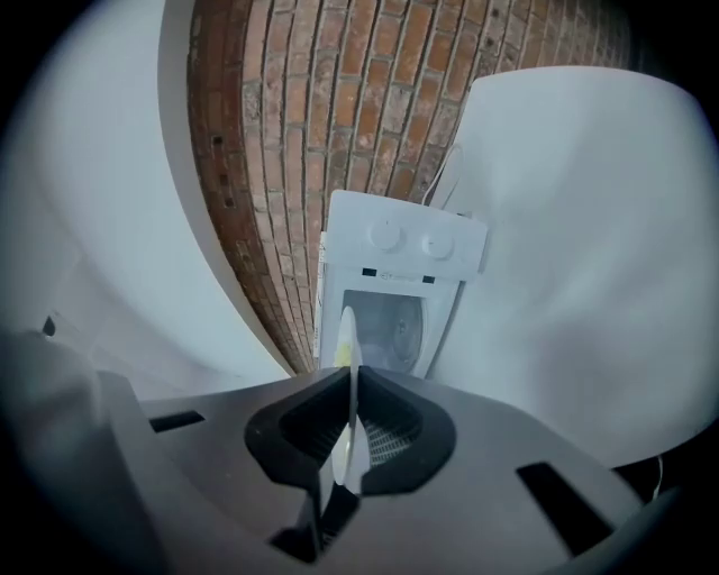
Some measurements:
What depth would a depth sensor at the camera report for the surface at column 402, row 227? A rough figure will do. 21 centimeters
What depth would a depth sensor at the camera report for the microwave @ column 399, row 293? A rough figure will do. 28 centimeters
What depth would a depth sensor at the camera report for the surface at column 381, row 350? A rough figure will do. 57 centimeters
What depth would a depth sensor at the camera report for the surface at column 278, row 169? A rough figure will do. 38 centimeters
